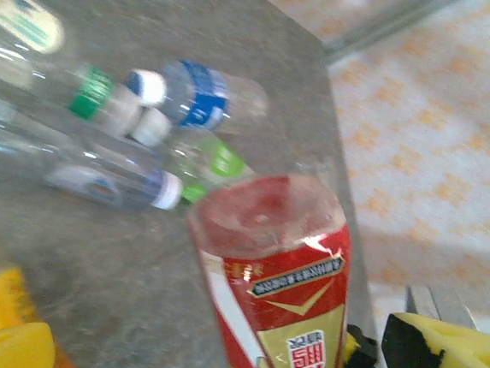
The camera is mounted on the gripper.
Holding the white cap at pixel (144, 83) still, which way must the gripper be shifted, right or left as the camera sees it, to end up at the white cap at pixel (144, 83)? Left
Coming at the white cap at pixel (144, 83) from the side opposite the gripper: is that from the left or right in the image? Left
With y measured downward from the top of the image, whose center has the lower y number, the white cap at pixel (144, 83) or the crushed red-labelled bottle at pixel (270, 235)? The white cap
